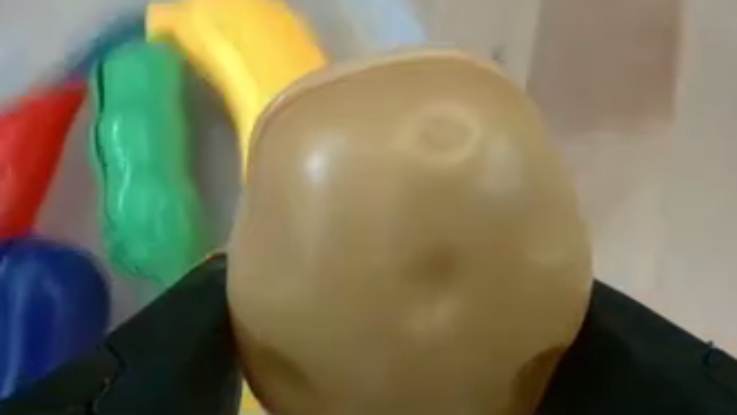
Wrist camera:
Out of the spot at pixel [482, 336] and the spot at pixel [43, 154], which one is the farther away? The spot at pixel [43, 154]
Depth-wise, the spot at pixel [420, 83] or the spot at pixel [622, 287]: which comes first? The spot at pixel [420, 83]
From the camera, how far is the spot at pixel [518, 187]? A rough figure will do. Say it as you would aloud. Eight centimetres
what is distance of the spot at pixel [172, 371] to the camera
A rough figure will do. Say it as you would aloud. Seven centimetres
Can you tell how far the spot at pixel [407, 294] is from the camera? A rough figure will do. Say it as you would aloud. Eight centimetres
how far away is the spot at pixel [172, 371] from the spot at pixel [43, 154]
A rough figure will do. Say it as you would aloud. Seventeen centimetres
